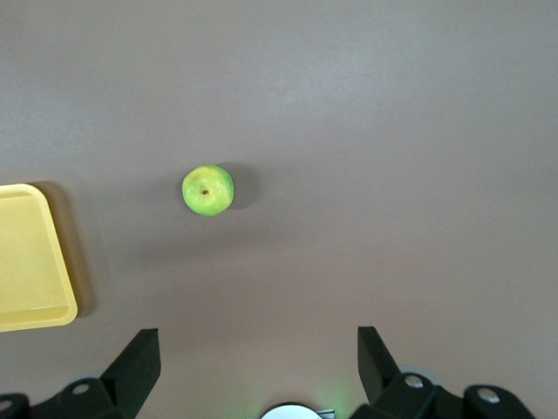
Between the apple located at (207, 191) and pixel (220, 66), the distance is 19.9 centimeters.
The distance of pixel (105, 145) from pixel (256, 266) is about 33.1 centimeters.
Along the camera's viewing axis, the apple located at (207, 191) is 51.4 centimeters out.
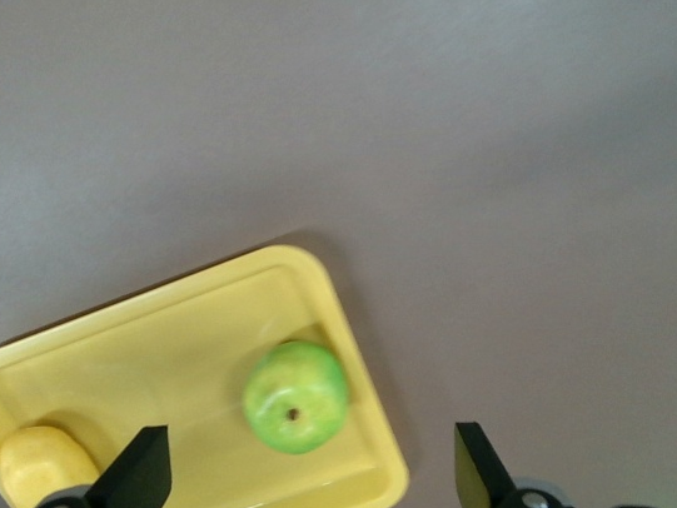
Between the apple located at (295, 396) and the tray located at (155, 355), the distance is 13.7 centimeters.
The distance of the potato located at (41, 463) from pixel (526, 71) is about 48.1 centimeters.
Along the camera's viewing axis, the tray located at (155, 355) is 40.6 centimeters out.
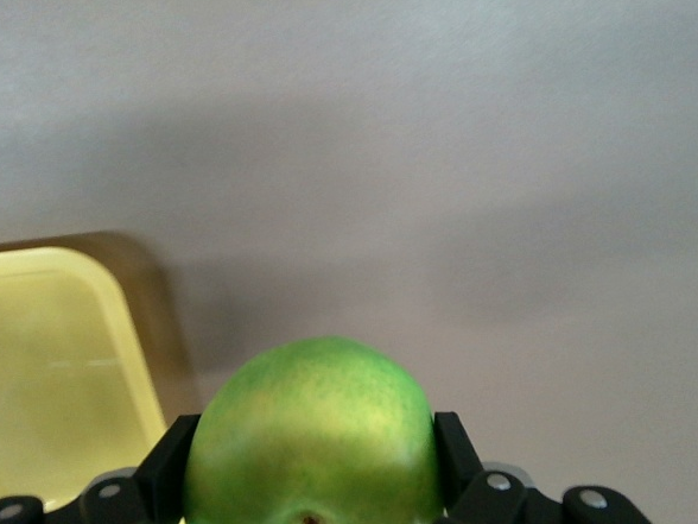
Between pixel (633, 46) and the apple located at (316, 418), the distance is 28.0 centimeters.
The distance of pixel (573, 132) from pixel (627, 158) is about 4.1 centimeters.
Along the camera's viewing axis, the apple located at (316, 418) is 11.8 centimeters out.
